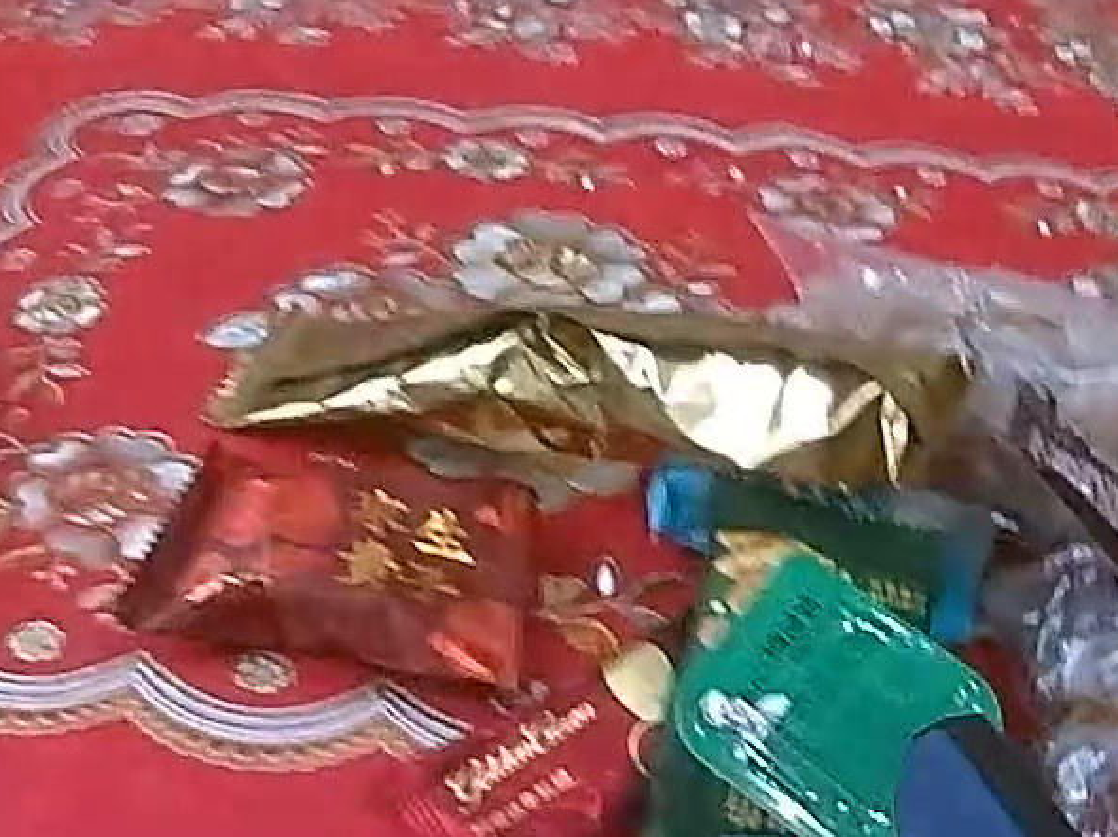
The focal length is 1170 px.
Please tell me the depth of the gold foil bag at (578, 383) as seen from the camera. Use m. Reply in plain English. It's roughly 0.249 meters from the lens.
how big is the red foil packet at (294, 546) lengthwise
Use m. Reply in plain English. It comes to about 0.077 meters.
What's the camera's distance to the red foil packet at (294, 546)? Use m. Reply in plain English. Somewhere near 0.232 meters.
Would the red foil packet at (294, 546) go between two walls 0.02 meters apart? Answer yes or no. no
